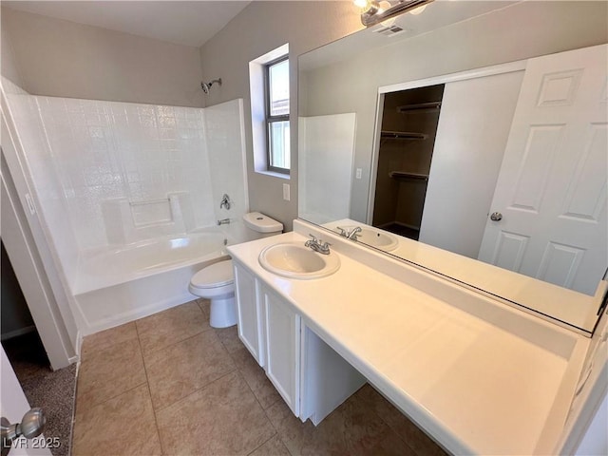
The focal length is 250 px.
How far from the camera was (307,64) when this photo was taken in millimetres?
1498

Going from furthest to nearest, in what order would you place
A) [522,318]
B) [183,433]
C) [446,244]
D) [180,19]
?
[180,19] > [183,433] > [446,244] > [522,318]

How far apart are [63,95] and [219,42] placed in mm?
1421

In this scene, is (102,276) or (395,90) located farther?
(102,276)

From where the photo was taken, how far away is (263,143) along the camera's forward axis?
2164 mm

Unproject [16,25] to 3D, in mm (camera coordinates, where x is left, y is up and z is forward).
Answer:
(2163, 1526, 1897)

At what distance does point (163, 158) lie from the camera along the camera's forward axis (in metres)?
2.72

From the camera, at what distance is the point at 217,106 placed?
2551 mm

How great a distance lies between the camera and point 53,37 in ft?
6.68

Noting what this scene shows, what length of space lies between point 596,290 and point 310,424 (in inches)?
51.7

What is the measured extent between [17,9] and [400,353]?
332cm

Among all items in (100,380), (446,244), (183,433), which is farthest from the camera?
(100,380)

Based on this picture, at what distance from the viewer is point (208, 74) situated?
2.60 m

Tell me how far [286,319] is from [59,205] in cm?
227

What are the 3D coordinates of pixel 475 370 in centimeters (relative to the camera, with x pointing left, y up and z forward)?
(-49, -41, 72)

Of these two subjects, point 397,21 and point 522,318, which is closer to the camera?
point 522,318

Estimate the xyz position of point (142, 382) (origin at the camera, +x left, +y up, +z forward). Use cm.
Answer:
(98, -94, 154)

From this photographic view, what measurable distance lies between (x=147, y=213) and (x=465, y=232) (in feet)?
9.65

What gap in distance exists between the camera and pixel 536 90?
2.54ft

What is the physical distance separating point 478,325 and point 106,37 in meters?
3.37

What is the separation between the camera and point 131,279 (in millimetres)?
2008

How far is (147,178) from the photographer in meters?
2.67

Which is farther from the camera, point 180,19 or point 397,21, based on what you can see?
point 180,19
